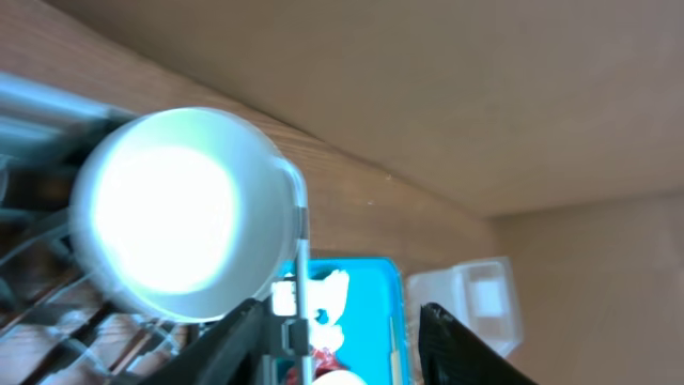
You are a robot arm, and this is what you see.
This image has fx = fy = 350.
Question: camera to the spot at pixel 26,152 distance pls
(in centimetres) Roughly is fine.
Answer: 23 cm.

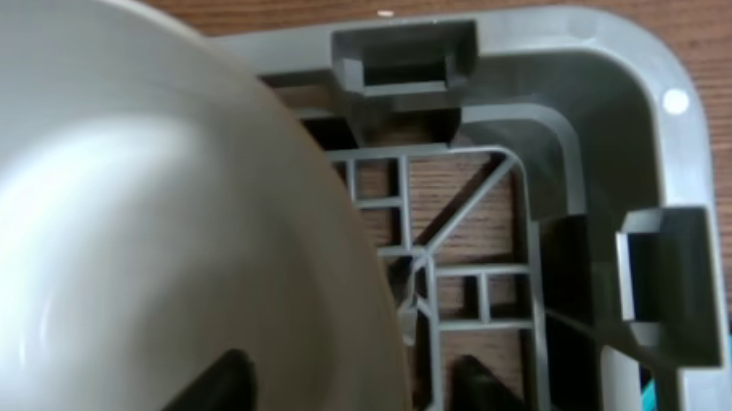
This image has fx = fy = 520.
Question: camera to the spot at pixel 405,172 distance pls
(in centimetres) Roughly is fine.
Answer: 19 cm.

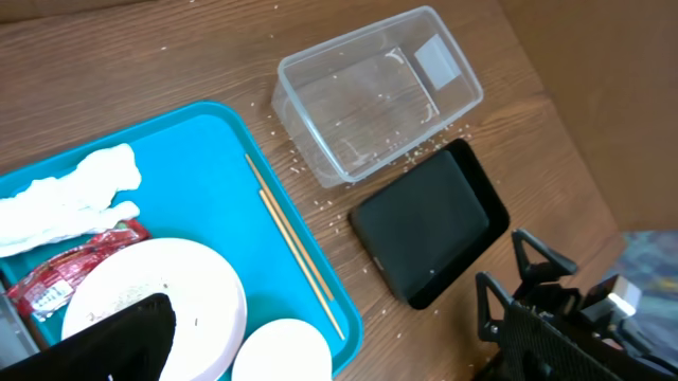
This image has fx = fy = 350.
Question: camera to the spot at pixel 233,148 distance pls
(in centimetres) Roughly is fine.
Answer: 48 cm.

